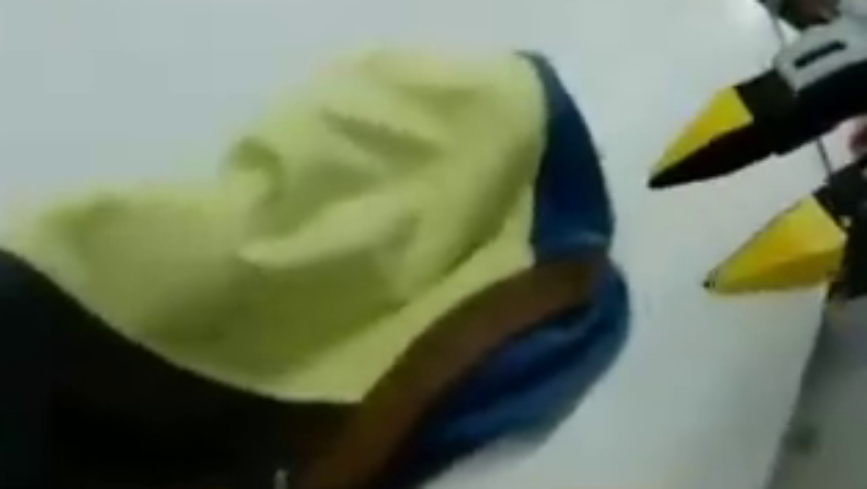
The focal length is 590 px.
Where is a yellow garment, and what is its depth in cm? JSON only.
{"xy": [374, 203], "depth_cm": 19.5}
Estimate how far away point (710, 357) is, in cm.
24.0
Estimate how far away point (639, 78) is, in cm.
37.8
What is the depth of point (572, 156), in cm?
21.2
